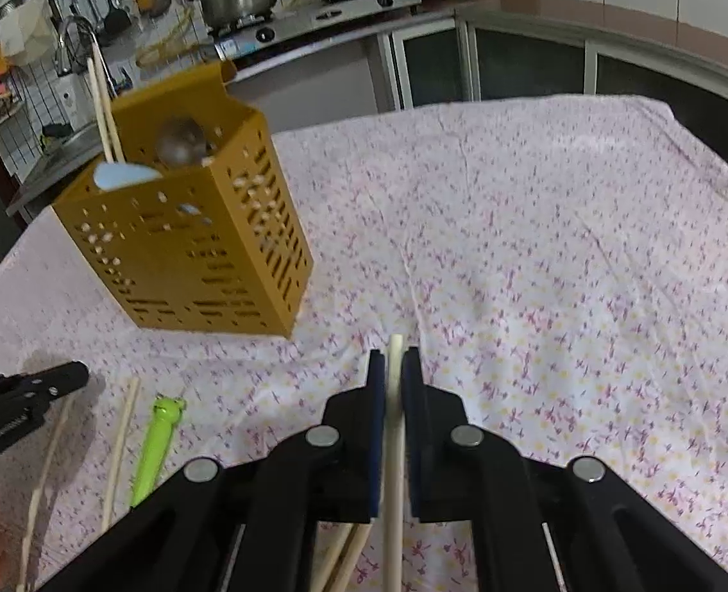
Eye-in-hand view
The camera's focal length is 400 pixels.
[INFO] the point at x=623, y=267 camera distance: 0.238 m
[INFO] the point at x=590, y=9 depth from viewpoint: 0.903 m
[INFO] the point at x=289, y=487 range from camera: 0.068 m
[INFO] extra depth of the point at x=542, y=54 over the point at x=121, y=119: 0.706 m
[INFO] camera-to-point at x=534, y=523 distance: 0.055 m
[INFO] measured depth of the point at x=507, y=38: 1.014 m
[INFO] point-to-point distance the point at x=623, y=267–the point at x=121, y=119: 0.387 m
